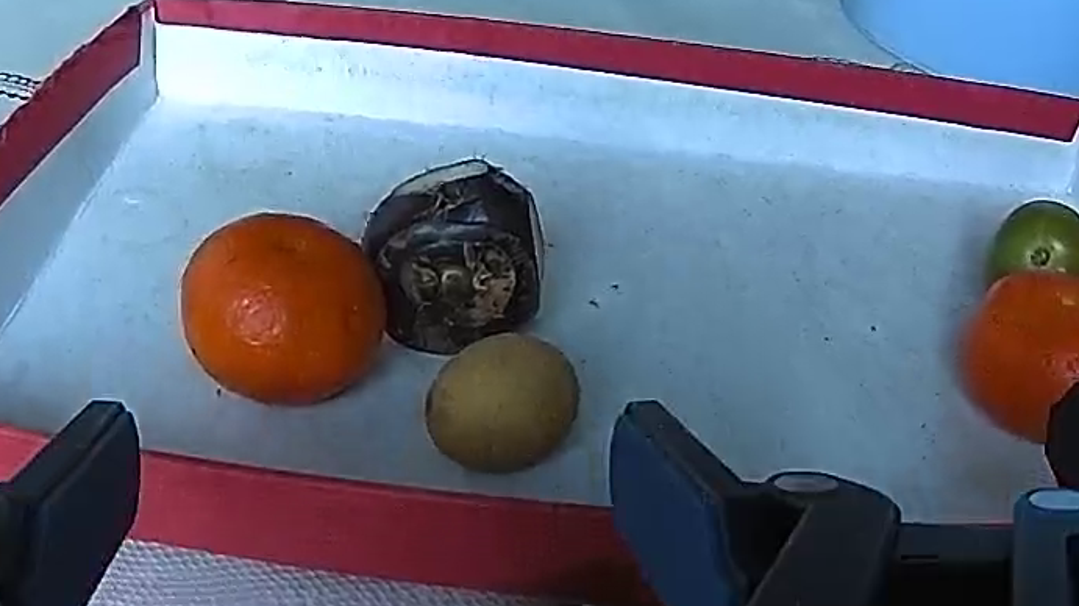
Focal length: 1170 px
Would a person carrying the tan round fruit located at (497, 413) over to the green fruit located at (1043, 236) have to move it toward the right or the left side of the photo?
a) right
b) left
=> a
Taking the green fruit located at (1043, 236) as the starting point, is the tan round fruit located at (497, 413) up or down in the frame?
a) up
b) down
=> b
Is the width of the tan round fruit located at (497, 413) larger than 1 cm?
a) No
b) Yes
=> b
